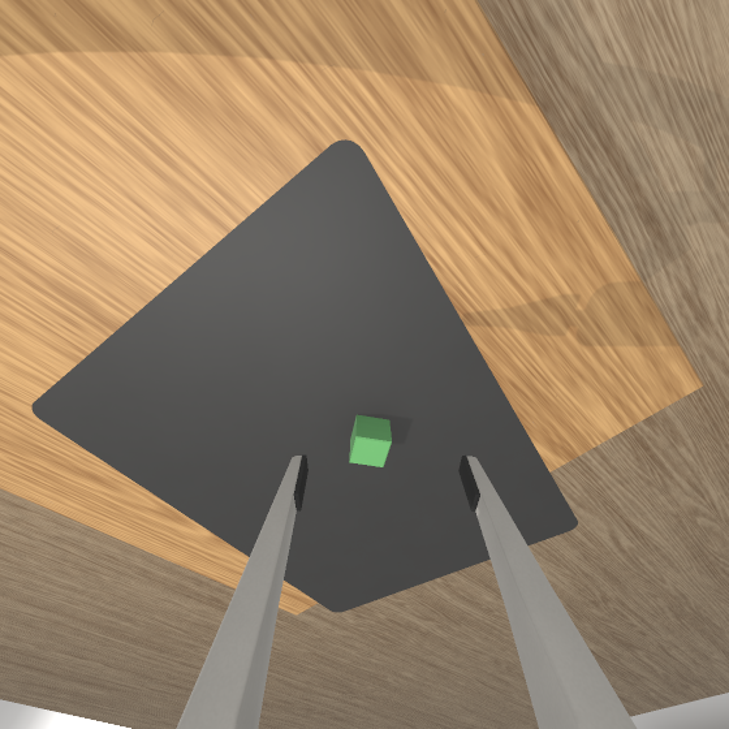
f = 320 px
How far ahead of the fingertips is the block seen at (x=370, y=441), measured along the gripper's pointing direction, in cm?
11.6 cm
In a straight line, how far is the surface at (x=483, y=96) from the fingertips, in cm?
23.2 cm
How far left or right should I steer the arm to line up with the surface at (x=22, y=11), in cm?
20.4 cm left
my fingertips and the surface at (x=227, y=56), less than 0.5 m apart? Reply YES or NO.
YES
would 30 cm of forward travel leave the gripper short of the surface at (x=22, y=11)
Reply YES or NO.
NO
